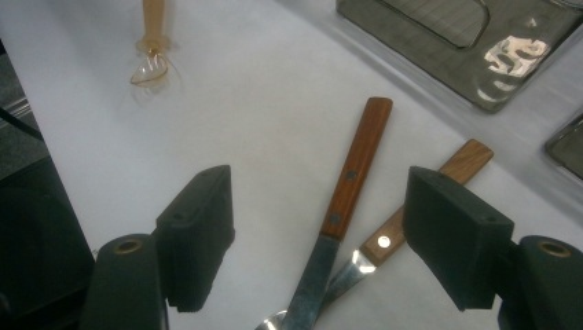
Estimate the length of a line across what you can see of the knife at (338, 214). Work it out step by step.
Physical size ~ 1.2 cm
Opposite edges: (328, 211), (350, 219)
Size in the image = sqrt((350 - 328)**2 + (219 - 211)**2) = 23 px
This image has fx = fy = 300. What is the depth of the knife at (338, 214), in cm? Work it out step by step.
Depth = focal length * physical size / size in the image = 300 * 1.2 / 23 = 15.7 cm
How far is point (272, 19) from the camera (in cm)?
25.2
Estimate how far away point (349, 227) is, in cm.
16.8
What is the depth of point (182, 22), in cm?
25.7
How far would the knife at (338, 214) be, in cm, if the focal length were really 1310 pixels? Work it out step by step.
Depth = focal length * physical size / size in the image = 1310 * 1.2 / 23 = 68.3 cm
